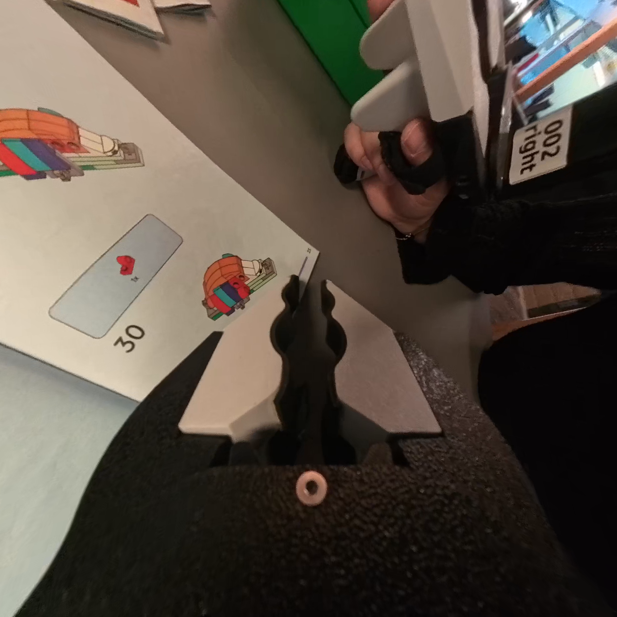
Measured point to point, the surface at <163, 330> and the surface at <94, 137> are 86 mm apart.
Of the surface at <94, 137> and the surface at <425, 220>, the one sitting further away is the surface at <425, 220>.
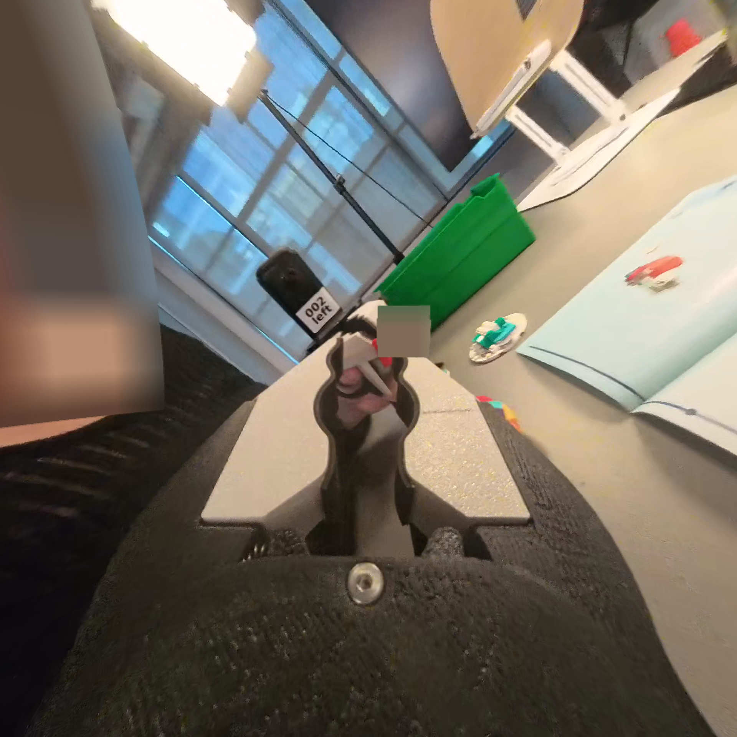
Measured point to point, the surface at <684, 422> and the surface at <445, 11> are 749 mm apart.
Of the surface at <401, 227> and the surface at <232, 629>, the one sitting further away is the surface at <401, 227>.
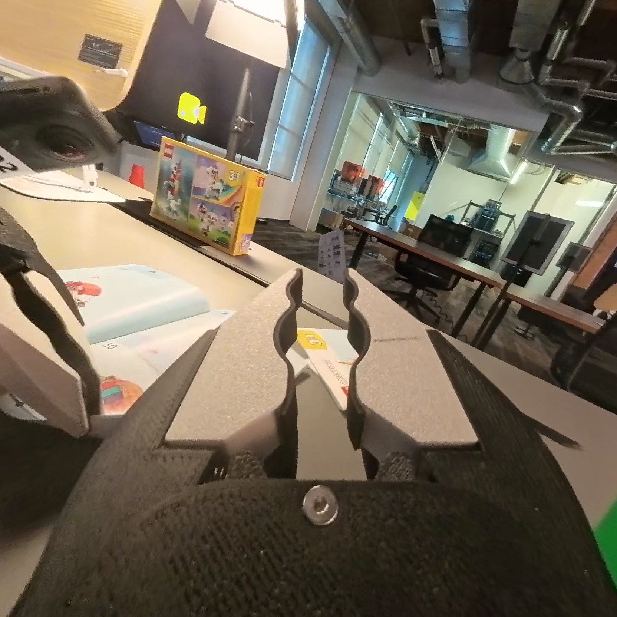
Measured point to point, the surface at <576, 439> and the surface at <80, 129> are 501 mm apart.
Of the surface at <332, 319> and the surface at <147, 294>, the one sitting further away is the surface at <332, 319>.
